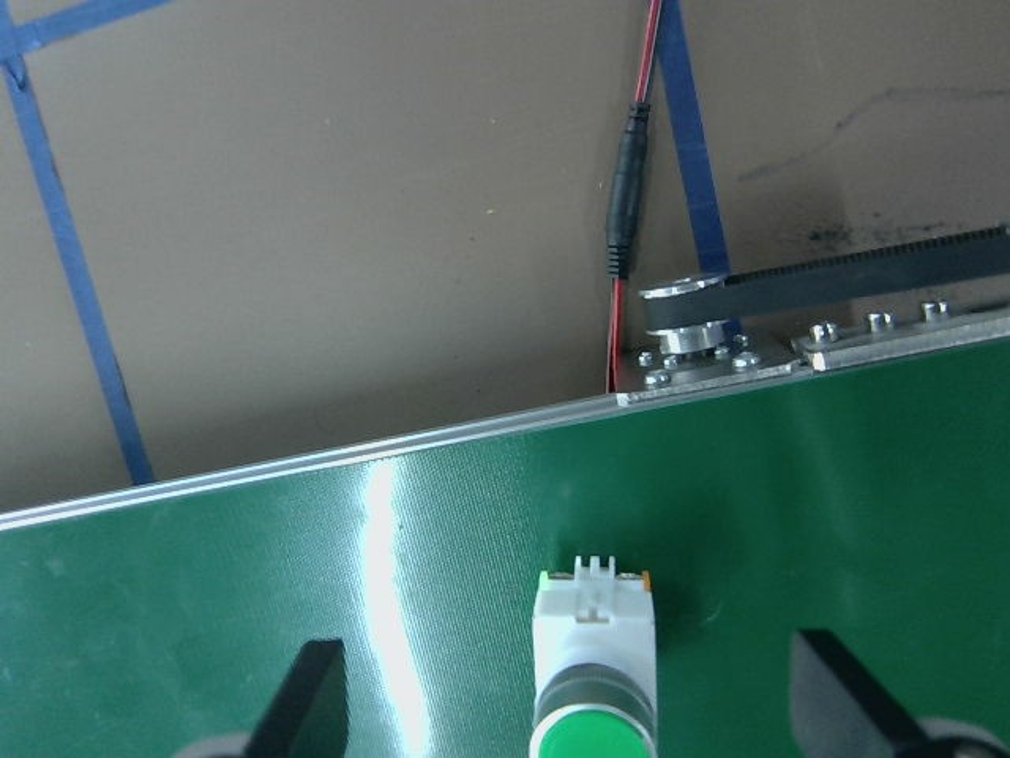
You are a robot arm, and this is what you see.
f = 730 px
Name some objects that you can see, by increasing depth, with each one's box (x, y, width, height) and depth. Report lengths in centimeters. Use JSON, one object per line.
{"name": "black timing belt", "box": [644, 226, 366, 106], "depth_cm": 18.5}
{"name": "metal bracket", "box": [792, 302, 218, 69], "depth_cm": 19.3}
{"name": "metal bracket", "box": [617, 333, 193, 73], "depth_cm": 20.8}
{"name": "metal pulley", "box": [639, 275, 87, 80], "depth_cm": 22.1}
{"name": "red black power cable", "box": [606, 0, 57, 392], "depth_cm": 24.9}

